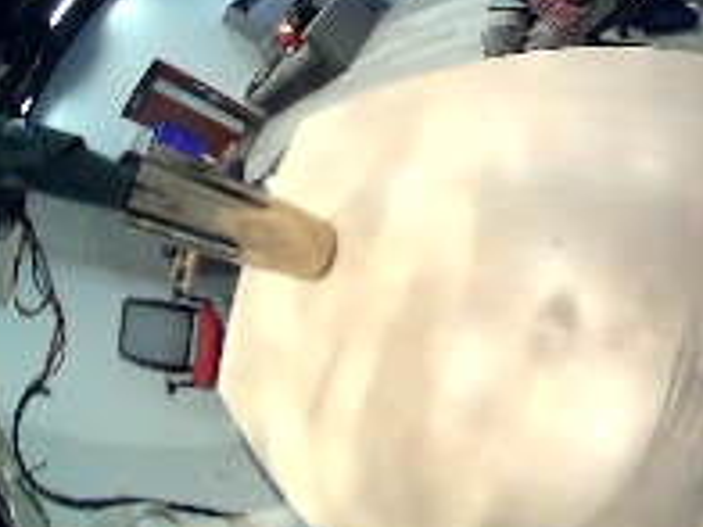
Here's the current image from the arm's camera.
Operator: How far from the camera would you say the spot at pixel x=643, y=274 is?
1) 17.8 cm
2) 9.0 cm
3) 12.7 cm
4) 25.0 cm
Robot: 3) 12.7 cm
Operator: How far from the camera would you say the spot at pixel x=450, y=195 is?
1) 29.0 cm
2) 52.6 cm
3) 15.9 cm
Robot: 1) 29.0 cm
Operator: How far from the camera would you say the spot at pixel x=184, y=209 is?
1) 28.4 cm
2) 51.4 cm
Robot: 1) 28.4 cm
